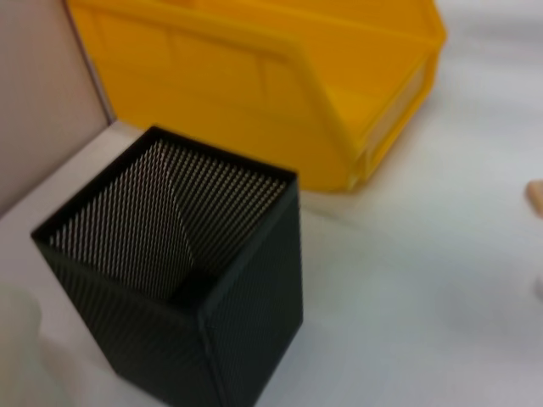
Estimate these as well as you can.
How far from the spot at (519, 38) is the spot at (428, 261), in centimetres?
25.9 cm

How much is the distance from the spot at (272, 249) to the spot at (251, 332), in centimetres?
3.5 cm

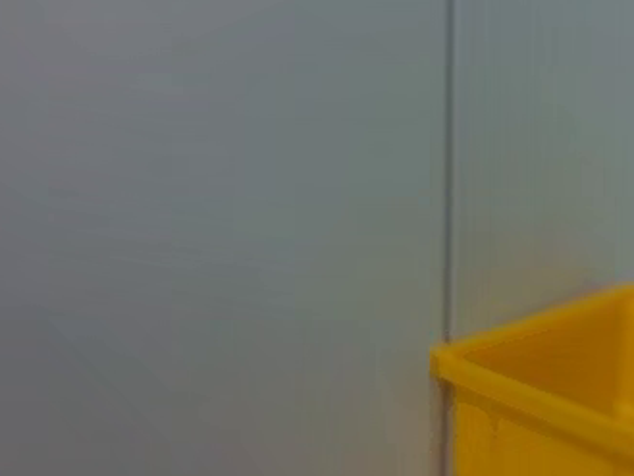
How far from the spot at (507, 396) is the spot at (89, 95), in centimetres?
20.3 cm

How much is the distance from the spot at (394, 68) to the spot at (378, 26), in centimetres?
1.8 cm

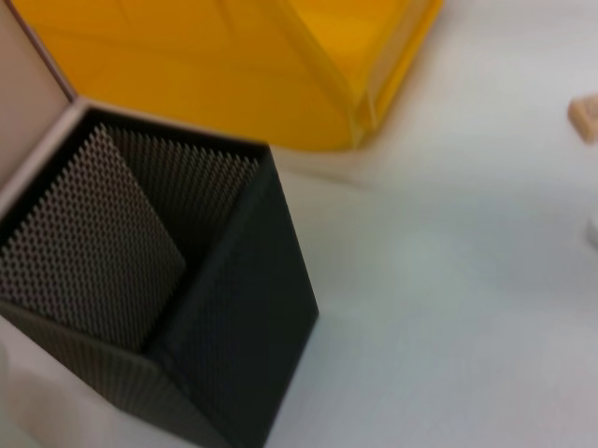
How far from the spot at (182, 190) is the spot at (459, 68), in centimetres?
19.1 cm

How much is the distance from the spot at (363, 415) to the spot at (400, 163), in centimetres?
13.0 cm

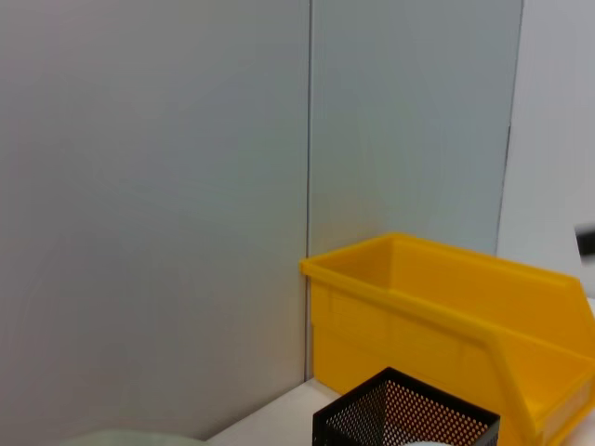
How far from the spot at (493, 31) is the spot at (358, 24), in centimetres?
25.3 cm

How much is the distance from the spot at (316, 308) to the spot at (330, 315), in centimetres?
1.7 cm

